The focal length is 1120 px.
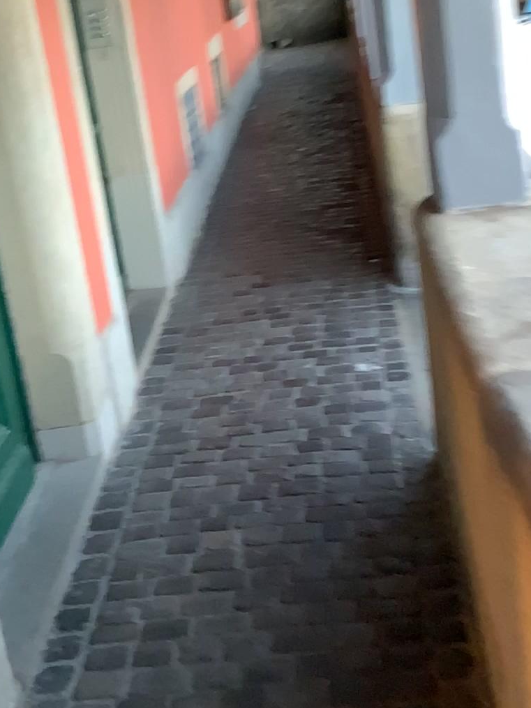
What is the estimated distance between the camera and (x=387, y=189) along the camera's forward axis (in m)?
4.58

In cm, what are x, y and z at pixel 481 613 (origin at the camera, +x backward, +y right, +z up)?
(-210, 40, -48)

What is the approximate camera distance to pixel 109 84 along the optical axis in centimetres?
449

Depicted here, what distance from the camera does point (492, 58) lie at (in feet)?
8.31

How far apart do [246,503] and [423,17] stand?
1320 millimetres

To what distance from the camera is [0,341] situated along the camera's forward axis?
3.10 meters

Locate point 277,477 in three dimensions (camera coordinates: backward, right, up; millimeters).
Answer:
(-3089, 34, -337)

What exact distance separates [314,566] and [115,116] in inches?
98.2

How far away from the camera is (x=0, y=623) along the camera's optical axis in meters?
2.48

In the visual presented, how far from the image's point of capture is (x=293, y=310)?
14.5 feet

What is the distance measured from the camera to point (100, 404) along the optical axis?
3.35m

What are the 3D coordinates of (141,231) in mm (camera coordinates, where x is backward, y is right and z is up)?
(-4746, -528, 523)

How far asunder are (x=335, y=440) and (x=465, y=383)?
1.47 meters

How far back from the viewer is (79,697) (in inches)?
90.6

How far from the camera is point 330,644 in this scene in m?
2.35
